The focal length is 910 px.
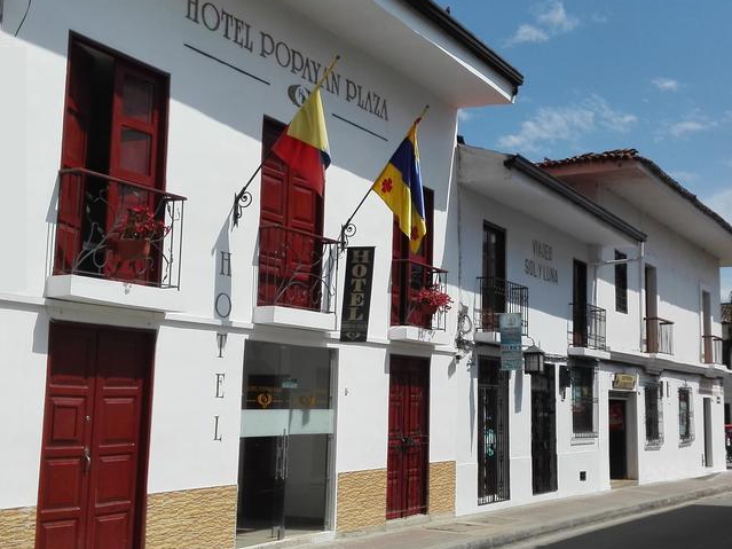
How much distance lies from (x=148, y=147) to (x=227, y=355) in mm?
2503

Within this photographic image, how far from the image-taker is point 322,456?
1233 cm

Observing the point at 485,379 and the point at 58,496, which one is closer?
the point at 58,496

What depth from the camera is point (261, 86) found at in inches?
447

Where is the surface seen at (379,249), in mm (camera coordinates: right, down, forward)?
(210, -376, 13493)

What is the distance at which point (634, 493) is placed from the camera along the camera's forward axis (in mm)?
19993

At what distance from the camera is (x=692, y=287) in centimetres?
2760

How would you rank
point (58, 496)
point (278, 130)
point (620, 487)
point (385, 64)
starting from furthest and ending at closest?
point (620, 487), point (385, 64), point (278, 130), point (58, 496)

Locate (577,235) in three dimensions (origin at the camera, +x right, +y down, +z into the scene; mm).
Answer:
(4716, -868, 19866)

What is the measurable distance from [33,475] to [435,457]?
742cm

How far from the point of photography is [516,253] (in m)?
17.4

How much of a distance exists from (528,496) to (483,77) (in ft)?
26.0

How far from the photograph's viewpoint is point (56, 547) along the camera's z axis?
871cm

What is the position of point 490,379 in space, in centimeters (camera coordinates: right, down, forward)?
(228, 192, 1639)

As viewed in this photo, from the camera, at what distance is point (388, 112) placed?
45.6 ft

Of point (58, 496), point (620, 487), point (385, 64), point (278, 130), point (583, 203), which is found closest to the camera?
point (58, 496)

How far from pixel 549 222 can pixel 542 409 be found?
386 centimetres

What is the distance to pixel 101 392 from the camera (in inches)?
364

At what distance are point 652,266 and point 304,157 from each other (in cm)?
1628

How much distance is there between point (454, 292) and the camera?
15206mm

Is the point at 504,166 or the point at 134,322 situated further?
the point at 504,166

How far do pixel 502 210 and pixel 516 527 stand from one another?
6079 millimetres

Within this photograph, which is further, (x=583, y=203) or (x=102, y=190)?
(x=583, y=203)
